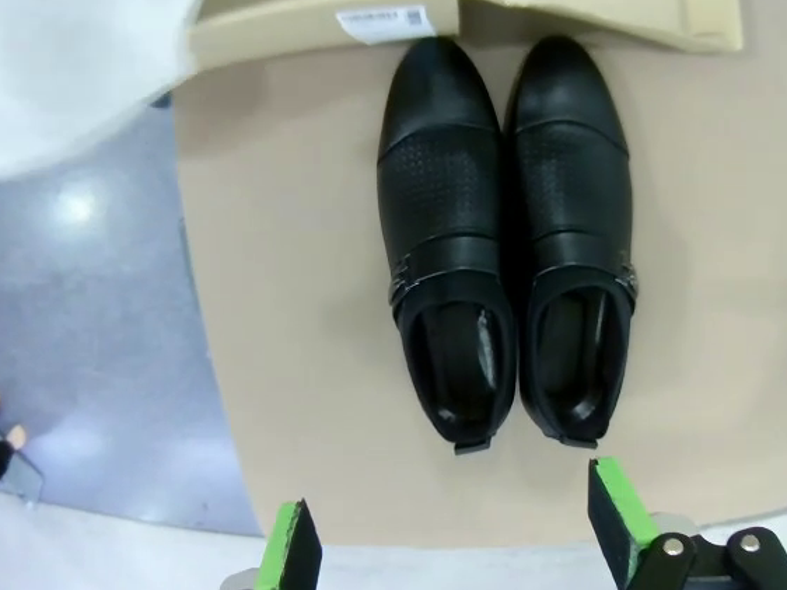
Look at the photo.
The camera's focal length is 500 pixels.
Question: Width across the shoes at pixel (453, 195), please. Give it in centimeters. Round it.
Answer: about 8 centimeters

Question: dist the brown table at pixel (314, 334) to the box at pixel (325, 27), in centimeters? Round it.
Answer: about 23 centimeters

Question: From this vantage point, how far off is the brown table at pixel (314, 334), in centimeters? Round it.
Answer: about 41 centimeters

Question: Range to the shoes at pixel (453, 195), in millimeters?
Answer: about 297 millimeters

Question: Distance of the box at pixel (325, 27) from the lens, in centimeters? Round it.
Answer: about 27 centimeters

